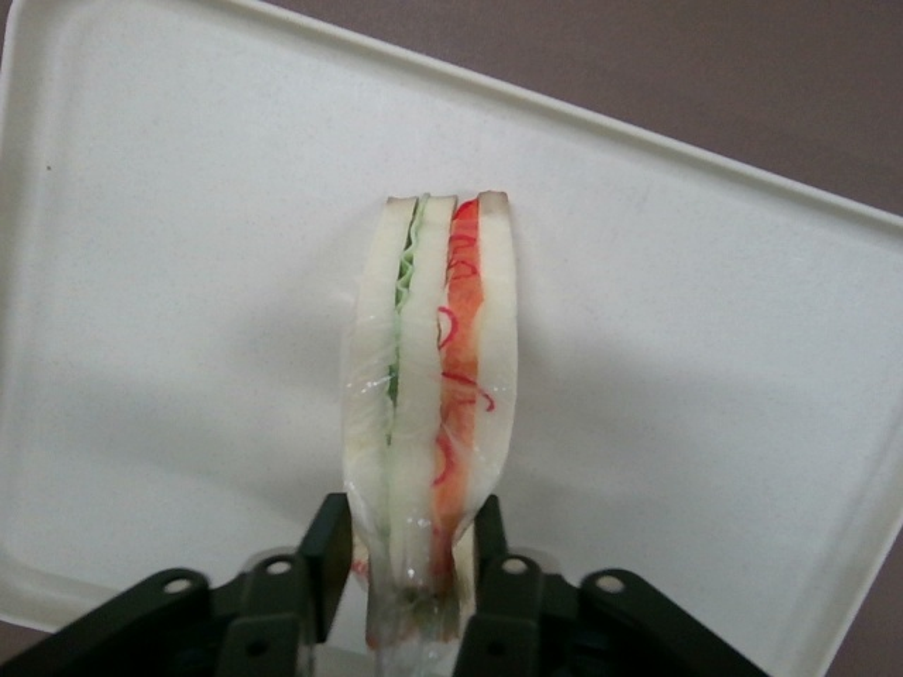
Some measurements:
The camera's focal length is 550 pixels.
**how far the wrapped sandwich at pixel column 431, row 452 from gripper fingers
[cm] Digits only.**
3.0

